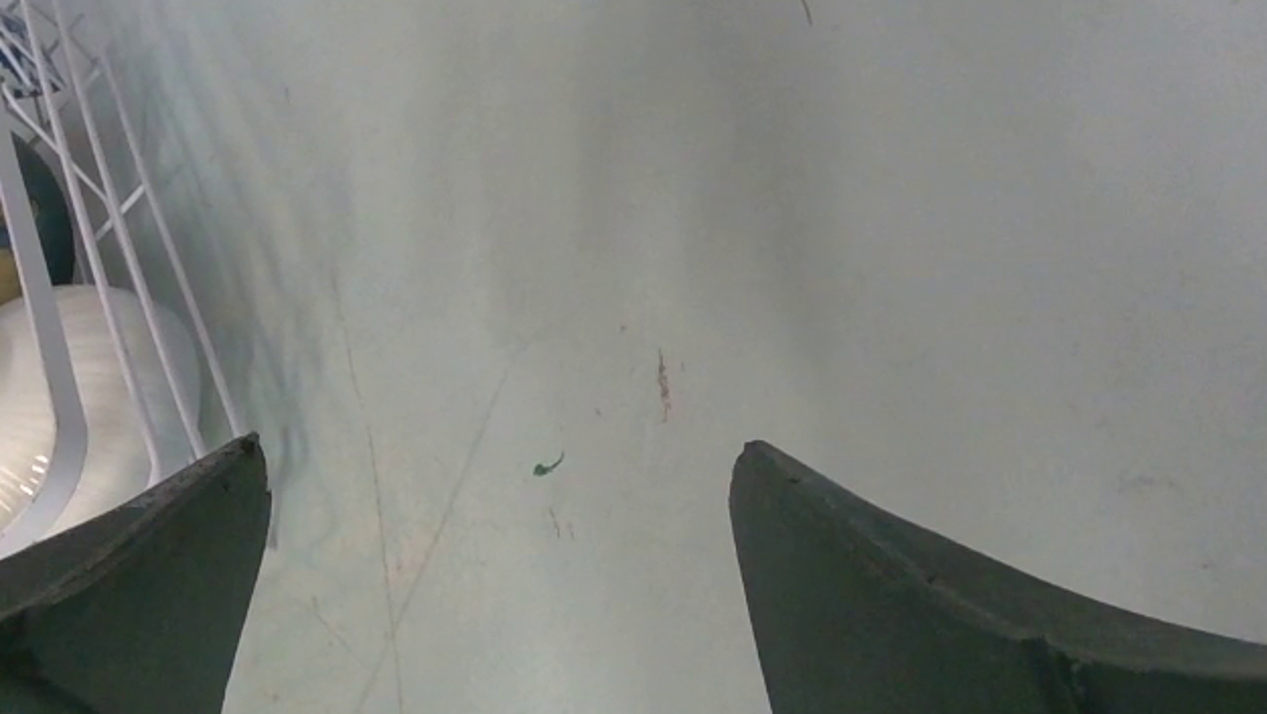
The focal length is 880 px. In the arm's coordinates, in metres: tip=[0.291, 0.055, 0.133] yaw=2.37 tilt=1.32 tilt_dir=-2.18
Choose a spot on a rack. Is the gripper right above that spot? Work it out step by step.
Rack: at (124, 211)
Spot straight below the gripper: (726, 559)
Error right in the picture ≈ -0.299 m
Error up in the picture ≈ 0.201 m
Picture right, in the arm's axes = (cos(yaw), sin(yaw)) = (cos(2.37), sin(2.37)) = (-0.717, 0.697)
Picture up, in the arm's axes = (-sin(yaw), cos(yaw)) = (-0.697, -0.717)
Move = error right × picture right + error up × picture up = -0.299 × (-0.717, 0.697) + 0.201 × (-0.697, -0.717) = (0.074, -0.353) m
New position = tip + move = (0.291, 0.055) + (0.074, -0.353) = (0.365, -0.298) m
Length of the move = √(0.074² + (-0.353)²) = 0.361 m
Lined up (within 0.02 m)? 0.361 ≥ 0.02, so no
